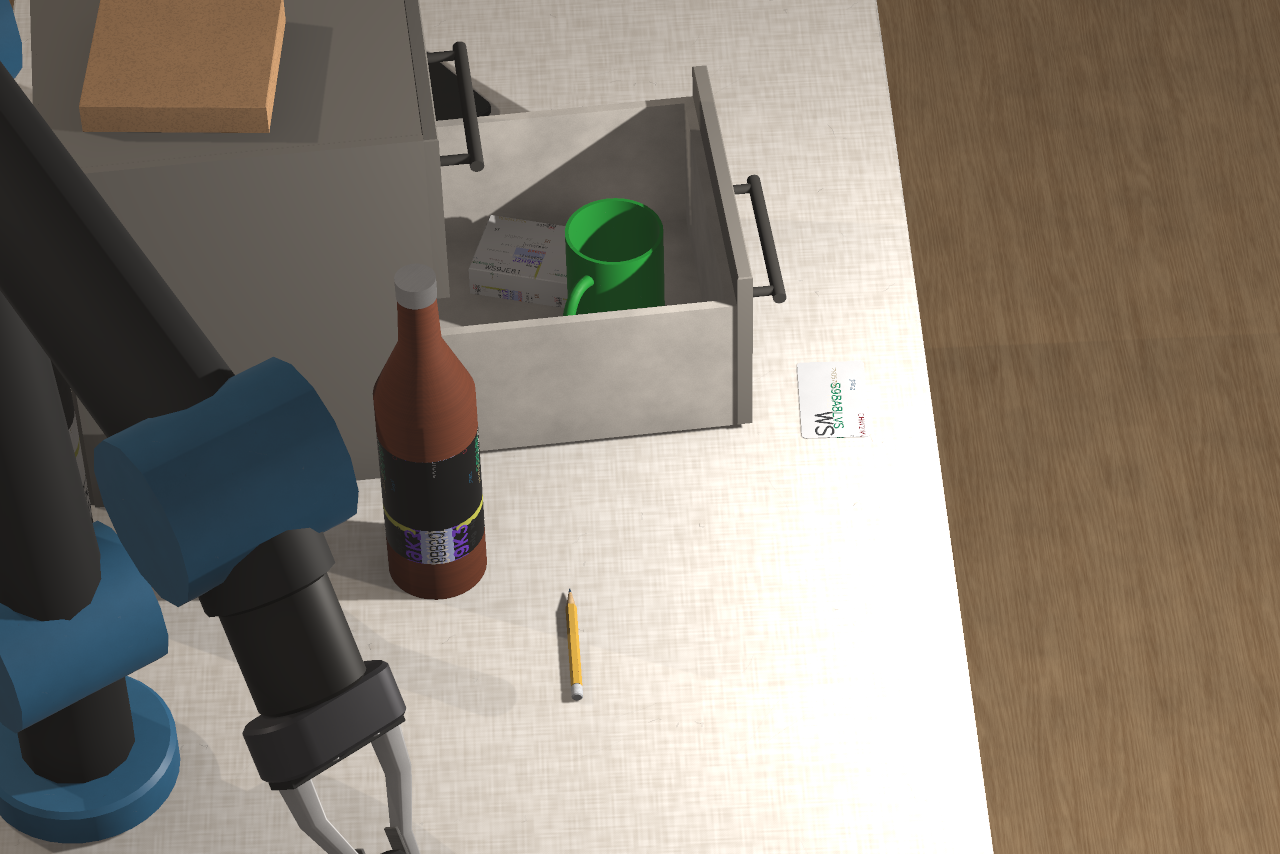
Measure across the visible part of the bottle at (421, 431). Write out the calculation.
Real size: about 7.4 cm
Endpoints: (376, 435), (477, 428)
Size in the image = sqrt((477 - 376)^2 + (435 - 428)^2) = 101 px
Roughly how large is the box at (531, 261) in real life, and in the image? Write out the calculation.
Real size: about 7.6 cm
Endpoints: (475, 253), (565, 267)
Size in the image = sqrt((565 - 475)^2 + (267 - 253)^2) = 91 px
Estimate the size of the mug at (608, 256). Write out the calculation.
Real size: about 7.7 cm
Endpoints: (566, 257), (663, 255)
Size in the image = sqrt((663 - 566)^2 + (257 - 255)^2) = 97 px
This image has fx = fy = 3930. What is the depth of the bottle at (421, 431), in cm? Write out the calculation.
Distance from the camera = focal length * real size / size in the image = 3930 * 7.4 / 101 = 287.9 cm
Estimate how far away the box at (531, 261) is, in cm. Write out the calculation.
Distance from the camera = focal length * real size / size in the image = 3930 * 7.6 / 91 = 328.2 cm
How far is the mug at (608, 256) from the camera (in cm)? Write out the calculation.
Distance from the camera = focal length * real size / size in the image = 3930 * 7.7 / 97 = 312.0 cm
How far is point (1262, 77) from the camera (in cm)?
438.0
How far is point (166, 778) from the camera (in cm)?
285.6
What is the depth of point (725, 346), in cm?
306.2
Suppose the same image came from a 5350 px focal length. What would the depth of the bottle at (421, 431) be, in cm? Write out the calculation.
Distance from the camera = focal length * real size / size in the image = 5350 * 7.4 / 101 = 392.0 cm
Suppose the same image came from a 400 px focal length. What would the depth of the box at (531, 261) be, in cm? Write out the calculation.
Distance from the camera = focal length * real size / size in the image = 400 * 7.6 / 91 = 33.4 cm
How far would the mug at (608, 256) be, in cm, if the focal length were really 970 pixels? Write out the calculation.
Distance from the camera = focal length * real size / size in the image = 970 * 7.7 / 97 = 77.0 cm
